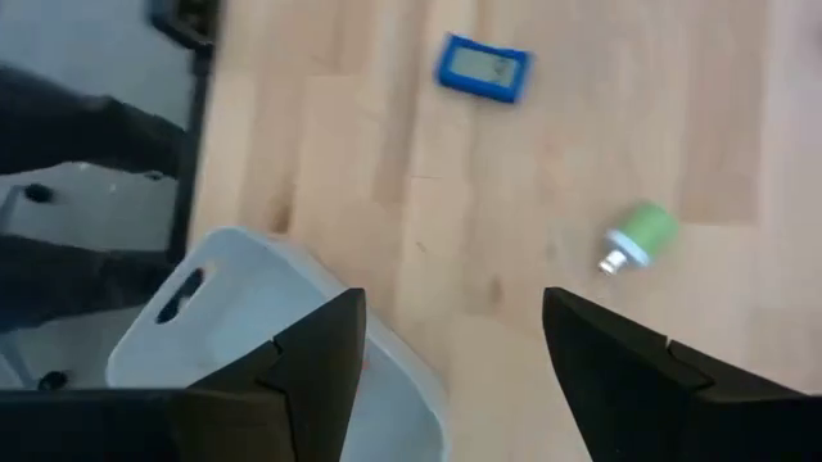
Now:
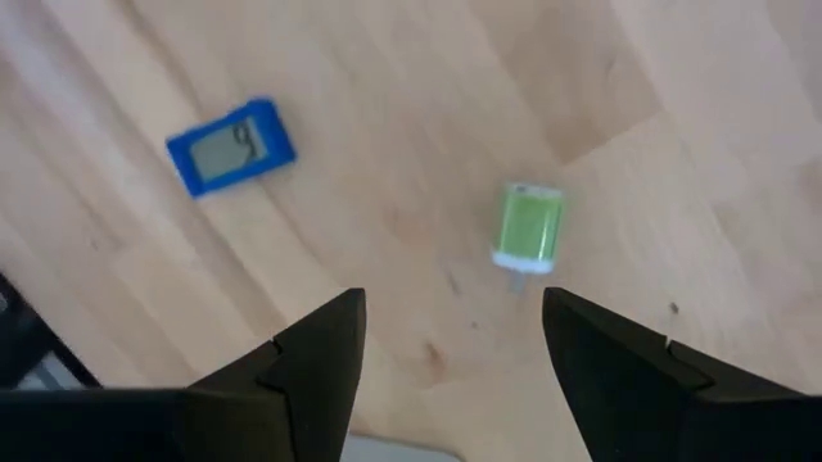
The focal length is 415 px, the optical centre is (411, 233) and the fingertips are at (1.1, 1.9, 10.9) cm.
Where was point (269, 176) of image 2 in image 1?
[485, 103]
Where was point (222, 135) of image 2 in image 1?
[485, 57]
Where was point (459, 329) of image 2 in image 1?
[529, 283]
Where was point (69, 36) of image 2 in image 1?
out of view
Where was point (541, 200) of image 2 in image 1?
[661, 209]
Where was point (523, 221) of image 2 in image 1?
[644, 218]
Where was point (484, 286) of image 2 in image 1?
[570, 262]
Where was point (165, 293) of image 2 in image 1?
[332, 121]
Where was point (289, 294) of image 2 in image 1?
[428, 187]
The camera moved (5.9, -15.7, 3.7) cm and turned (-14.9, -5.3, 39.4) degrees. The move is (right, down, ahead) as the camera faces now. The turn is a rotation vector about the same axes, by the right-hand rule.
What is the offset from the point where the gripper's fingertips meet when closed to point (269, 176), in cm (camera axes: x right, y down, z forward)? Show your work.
Same point in image 1: (485, 103)
Lens distortion: small
Without the rotation = (485, 103) rotated by (14.9, 5.3, -39.4) degrees = (381, -58)
Shift in y = -58 - 176 = -234 px
Pixels from centre = -58 - 233 = -291 px
Depth = (focal length * move down - pixels from centre * move ahead) / shift = (415 * (-15.7) - (-291) * 3.7) / (-234) = (-6515.5 - (-1076.7)) / (-234) = -5438.8 / (-234) = 23.2 cm
Right of the camera = (x - centre x) * depth / focal length = (269 - 411) * 23.2 / 415 = -7.9 cm
Down from the camera = (y - centre y) * depth / focal length = (176 - 233) * 23.2 / 415 = -3.2 cm
Offset = (right, down, depth) - fingertips = (-7.9, -3.2, 23.2) - (1.1, 1.9, 10.9) = (-9.0, -5.1, 12.3) cm
Would the fingertips close on that exact spot? no
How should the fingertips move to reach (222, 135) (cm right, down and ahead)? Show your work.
Same point in image 1: (485, 57)
Lens distortion: small
Without the rotation = (485, 57) rotated by (14.9, 5.3, -39.4) degrees = (345, -106)
Shift in y = -106 - 135 = -241 px
Pixels from centre = -106 - 233 = -339 px
Depth = (focal length * move down - pixels from centre * move ahead) / shift = (415 * (-15.7) - (-339) * 3.7) / (-241) = (-6515.5 - (-1254.3)) / (-241) = -5261.2 / (-241) = 21.8 cm
Right of the camera = (x - centre x) * depth / focal length = (222 - 411) * 21.8 / 415 = -9.9 cm
Down from the camera = (y - centre y) * depth / focal length = (135 - 233) * 21.8 / 415 = -5.1 cm
Offset = (right, down, depth) - fingertips = (-9.9, -5.1, 21.8) - (1.1, 1.9, 10.9) = (-11.0, -7.0, 10.9) cm
Would the fingertips close on that exact spot? no
